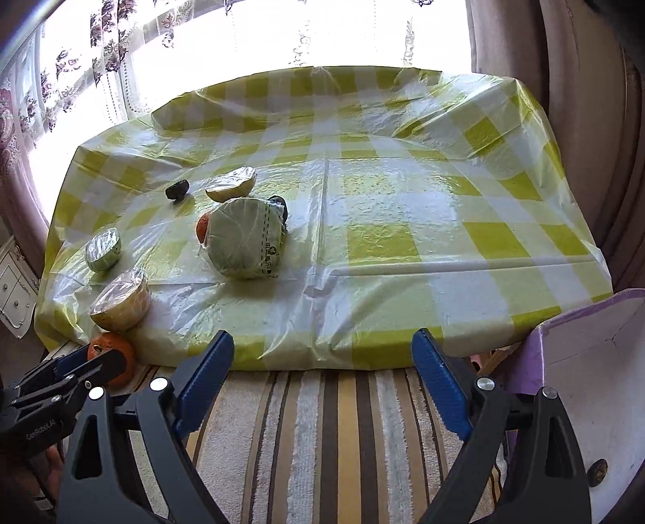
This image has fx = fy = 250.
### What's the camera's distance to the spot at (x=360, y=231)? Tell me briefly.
In camera coordinates, the spot at (x=360, y=231) has a depth of 217 mm.

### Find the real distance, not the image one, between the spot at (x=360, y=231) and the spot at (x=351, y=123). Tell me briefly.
The real-world distance between the spot at (x=360, y=231) and the spot at (x=351, y=123) is approximately 381 mm.

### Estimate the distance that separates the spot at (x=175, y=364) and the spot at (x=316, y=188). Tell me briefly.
The distance separating the spot at (x=175, y=364) and the spot at (x=316, y=188) is roughly 236 mm.

